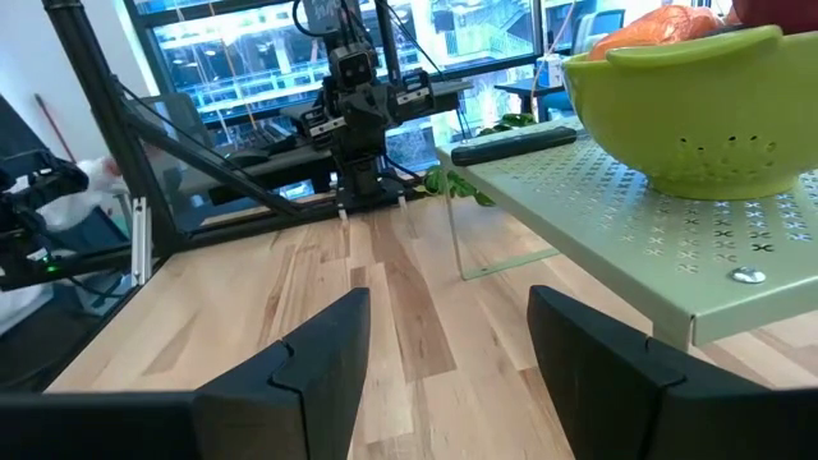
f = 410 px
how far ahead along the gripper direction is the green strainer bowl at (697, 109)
Roughly 6.2 cm.
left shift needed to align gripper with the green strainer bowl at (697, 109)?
No.
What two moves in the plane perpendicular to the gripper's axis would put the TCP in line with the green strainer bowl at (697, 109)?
Right: 9.2 cm, up: 4.4 cm.
